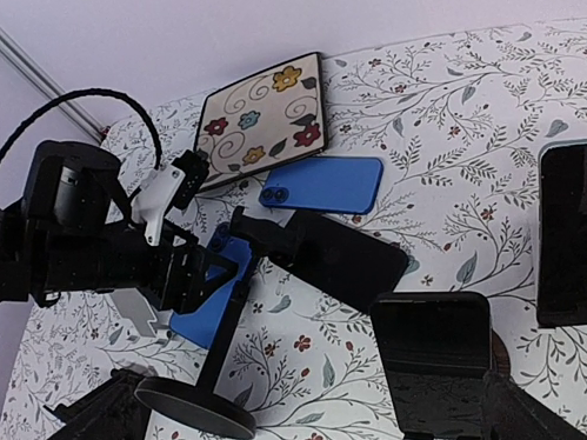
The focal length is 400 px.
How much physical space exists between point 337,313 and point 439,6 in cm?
41.9

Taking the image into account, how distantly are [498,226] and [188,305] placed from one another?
30.0 cm

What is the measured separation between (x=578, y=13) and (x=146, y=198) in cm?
59.1

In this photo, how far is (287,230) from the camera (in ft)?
1.325

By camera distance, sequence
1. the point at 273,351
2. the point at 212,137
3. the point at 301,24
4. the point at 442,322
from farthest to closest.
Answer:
the point at 212,137 > the point at 301,24 > the point at 273,351 > the point at 442,322

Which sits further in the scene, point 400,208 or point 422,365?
point 400,208

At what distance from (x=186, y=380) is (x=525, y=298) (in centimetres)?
35.3

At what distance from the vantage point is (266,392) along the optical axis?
366 millimetres

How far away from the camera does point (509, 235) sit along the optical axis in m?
0.332

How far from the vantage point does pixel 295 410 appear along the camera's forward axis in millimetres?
345

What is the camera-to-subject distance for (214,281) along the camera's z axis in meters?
0.396

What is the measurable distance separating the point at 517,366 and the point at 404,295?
15.4cm

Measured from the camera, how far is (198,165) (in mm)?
369

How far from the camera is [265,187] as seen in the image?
492 millimetres

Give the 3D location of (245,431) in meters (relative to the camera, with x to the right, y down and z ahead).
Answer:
(-0.042, 0.181, 0.310)

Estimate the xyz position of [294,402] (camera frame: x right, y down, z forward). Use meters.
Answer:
(0.000, 0.171, 0.349)

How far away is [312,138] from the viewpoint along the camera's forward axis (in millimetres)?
488

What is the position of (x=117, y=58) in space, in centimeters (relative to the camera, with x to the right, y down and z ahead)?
(-33.1, -29.7, 65.5)

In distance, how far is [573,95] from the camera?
0.362 metres

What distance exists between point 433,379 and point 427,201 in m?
0.204

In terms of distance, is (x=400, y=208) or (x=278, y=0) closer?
(x=400, y=208)

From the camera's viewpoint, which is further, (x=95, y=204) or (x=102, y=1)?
(x=102, y=1)

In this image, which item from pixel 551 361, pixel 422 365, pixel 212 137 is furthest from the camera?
pixel 212 137
